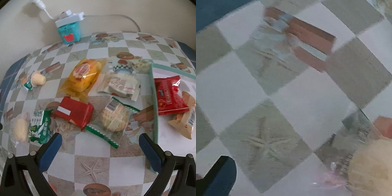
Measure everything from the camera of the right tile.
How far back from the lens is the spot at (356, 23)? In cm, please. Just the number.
22.7
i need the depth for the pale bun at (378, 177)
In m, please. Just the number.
0.133
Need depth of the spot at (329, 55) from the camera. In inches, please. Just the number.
8.3
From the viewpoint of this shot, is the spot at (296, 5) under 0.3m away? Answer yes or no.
Yes.
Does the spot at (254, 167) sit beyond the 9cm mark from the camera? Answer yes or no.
Yes.
